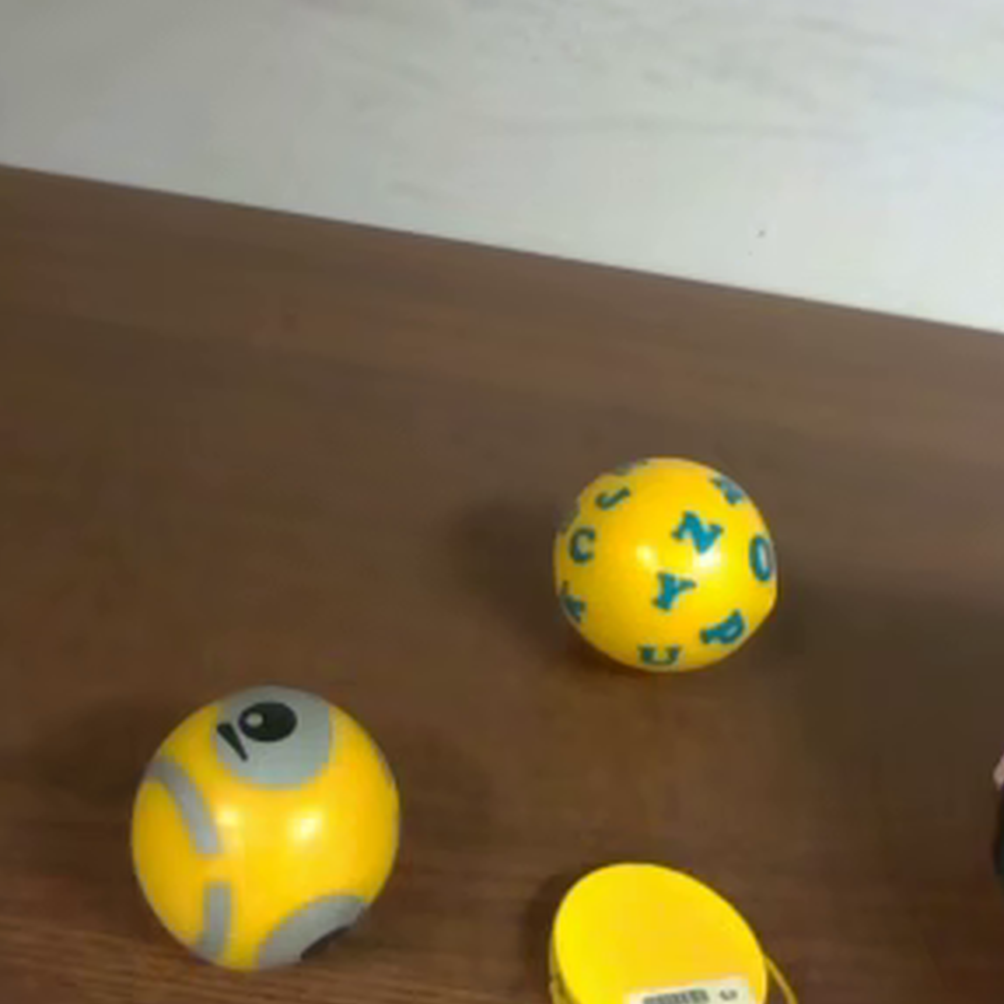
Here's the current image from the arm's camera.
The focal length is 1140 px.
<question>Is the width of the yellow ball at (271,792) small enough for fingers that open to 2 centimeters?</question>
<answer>no</answer>
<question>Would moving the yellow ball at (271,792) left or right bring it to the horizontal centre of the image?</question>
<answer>right</answer>
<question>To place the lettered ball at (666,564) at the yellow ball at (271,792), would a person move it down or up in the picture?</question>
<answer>down</answer>
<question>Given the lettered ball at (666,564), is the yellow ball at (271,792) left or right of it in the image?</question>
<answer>left</answer>
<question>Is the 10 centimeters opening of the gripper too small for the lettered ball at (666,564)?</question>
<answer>no</answer>
